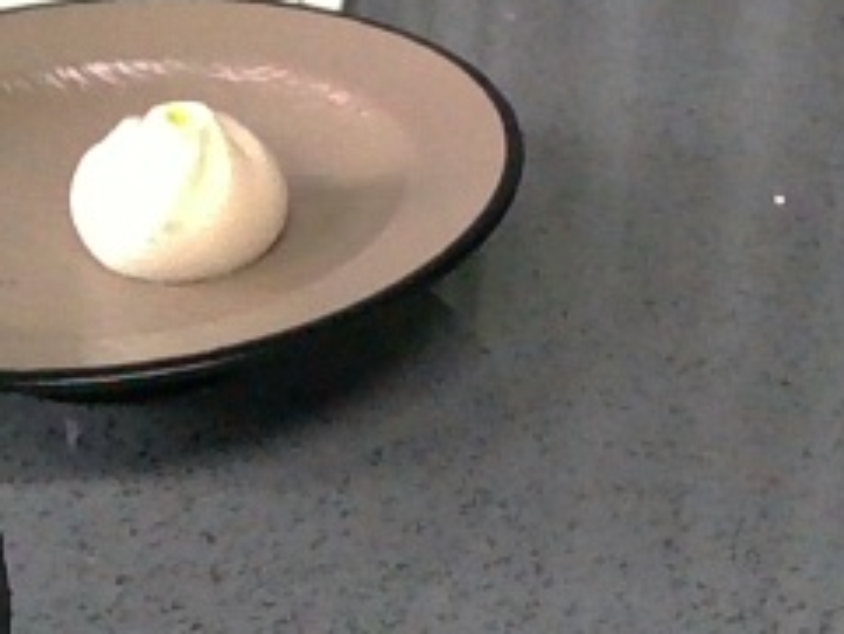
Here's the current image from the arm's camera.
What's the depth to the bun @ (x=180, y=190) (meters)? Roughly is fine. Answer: 0.36 m or so.
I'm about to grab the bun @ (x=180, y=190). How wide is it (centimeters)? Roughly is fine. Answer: 6 cm, roughly.
